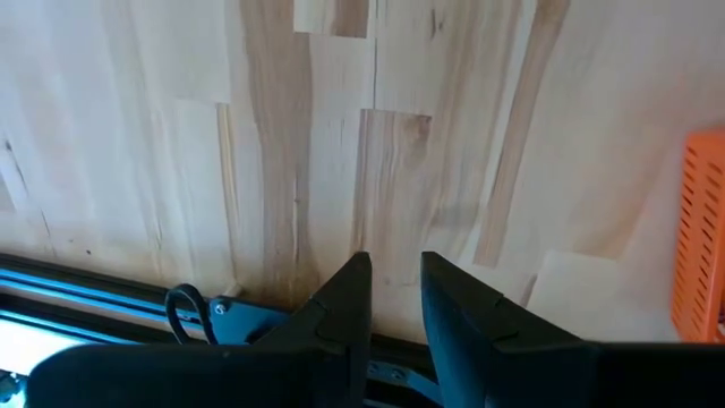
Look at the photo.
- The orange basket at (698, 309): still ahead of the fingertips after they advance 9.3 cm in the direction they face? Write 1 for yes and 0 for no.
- 0
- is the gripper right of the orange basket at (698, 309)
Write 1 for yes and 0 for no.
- 0
